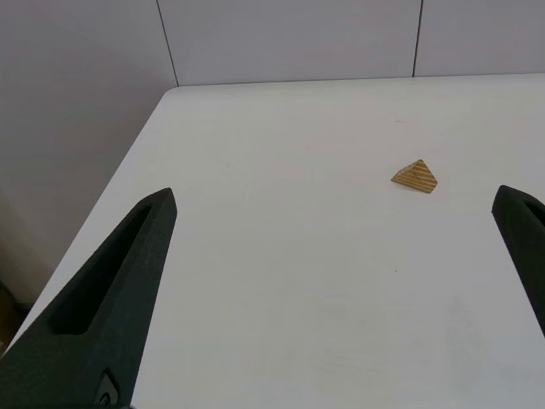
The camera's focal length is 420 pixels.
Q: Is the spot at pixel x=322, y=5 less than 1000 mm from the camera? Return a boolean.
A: true
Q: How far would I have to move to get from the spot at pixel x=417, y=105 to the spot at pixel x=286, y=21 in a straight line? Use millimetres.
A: roughly 241 mm
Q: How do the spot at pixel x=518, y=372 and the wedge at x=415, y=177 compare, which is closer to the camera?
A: I'd say the spot at pixel x=518, y=372.
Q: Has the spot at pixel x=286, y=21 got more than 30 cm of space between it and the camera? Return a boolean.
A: true
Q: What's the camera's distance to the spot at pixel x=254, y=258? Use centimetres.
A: Approximately 41 cm.
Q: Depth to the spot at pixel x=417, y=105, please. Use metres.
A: The camera is 0.62 m from the spot at pixel x=417, y=105.
